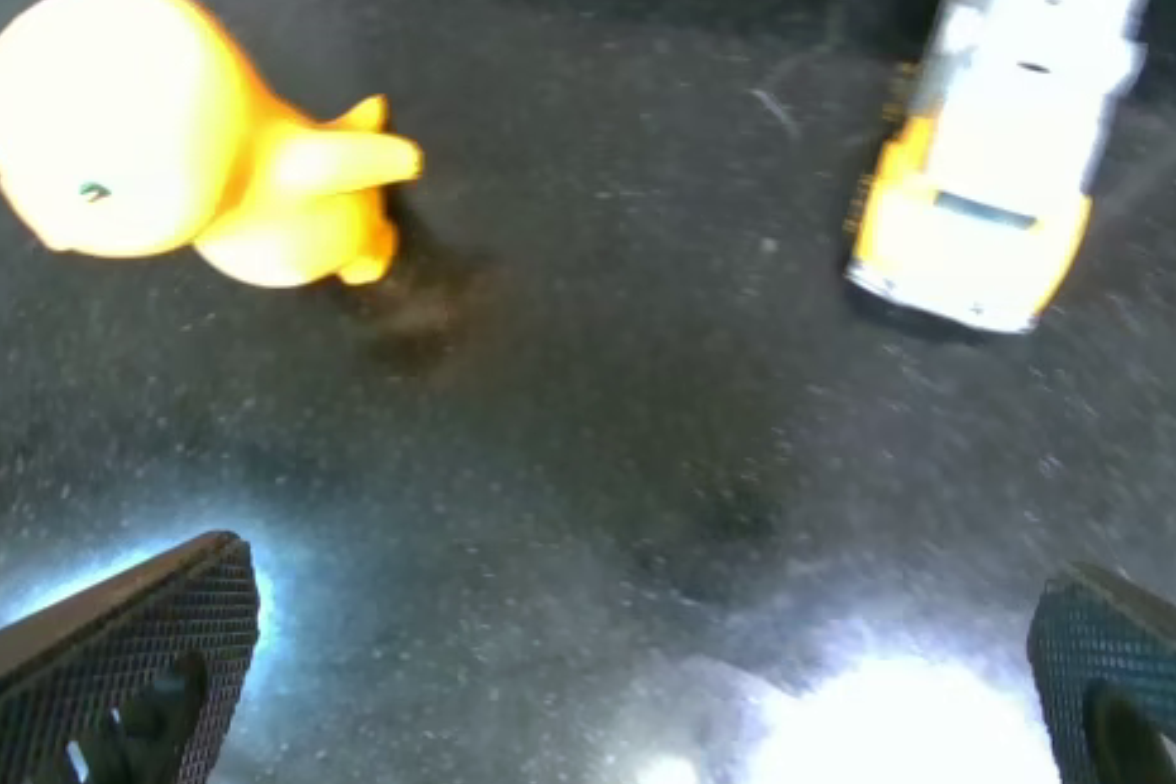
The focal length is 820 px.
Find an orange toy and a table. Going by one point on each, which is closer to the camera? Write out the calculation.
Orange toy: at (165, 137), depth: about 19.9 cm
Table: at (646, 398), depth: about 29.0 cm
Compare the depths: 19.9 < 29.0
Closer: orange toy
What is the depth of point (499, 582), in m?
0.28
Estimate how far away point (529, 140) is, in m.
0.32
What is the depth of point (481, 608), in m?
0.28
